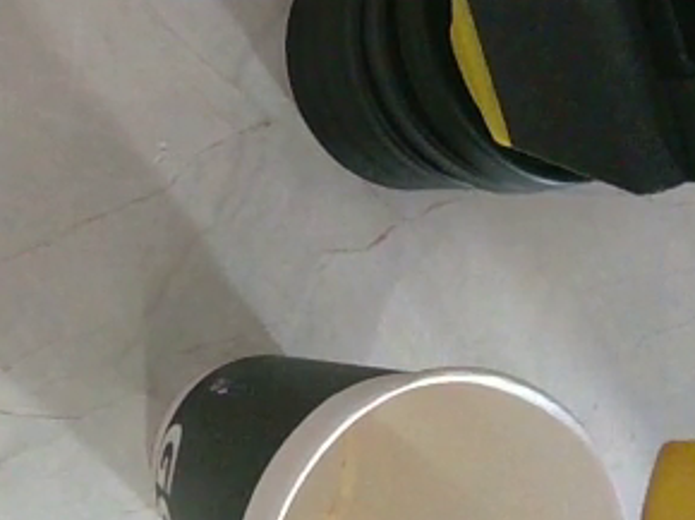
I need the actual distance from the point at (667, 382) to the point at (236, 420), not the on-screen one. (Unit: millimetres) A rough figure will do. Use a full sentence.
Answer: Going straight from the point at (667, 382) to the point at (236, 420) covers 203 mm.
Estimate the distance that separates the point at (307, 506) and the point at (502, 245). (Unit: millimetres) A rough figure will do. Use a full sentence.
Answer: The vector from the point at (307, 506) to the point at (502, 245) has a length of 110 mm.
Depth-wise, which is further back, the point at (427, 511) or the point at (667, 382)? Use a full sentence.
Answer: Checking the point at (427, 511) against the point at (667, 382), the farther from the camera turns out to be the point at (667, 382).
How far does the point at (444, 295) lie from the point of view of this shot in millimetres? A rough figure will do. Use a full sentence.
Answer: The range from the camera to the point at (444, 295) is 328 mm.
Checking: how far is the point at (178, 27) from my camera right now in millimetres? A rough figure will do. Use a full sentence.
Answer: From the viewpoint of this photo, the point at (178, 27) is 279 mm away.
